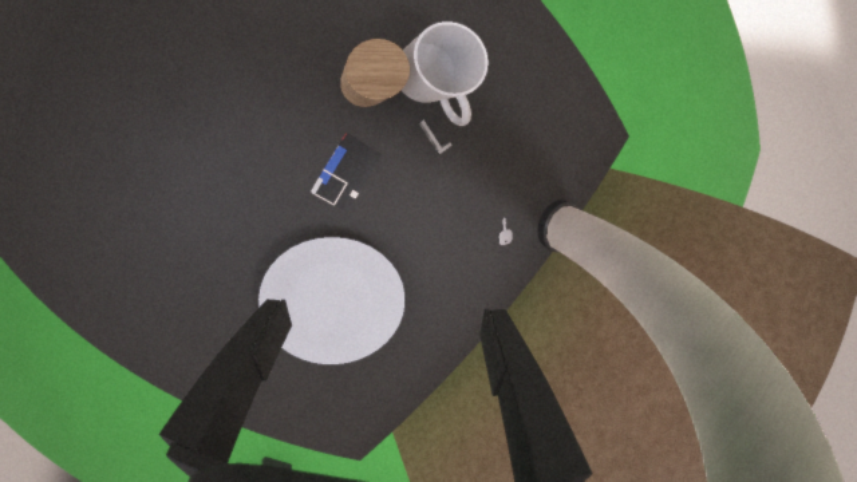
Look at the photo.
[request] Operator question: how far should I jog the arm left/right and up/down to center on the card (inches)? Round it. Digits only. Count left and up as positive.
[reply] [3, 0]
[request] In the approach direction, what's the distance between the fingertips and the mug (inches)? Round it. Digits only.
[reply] 12
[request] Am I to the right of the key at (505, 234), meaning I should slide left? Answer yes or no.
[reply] No
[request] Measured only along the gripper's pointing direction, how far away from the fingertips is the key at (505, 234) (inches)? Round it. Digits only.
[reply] 13
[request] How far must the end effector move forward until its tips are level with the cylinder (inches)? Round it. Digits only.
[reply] 8
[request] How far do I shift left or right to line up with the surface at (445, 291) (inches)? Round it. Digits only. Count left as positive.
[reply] -2
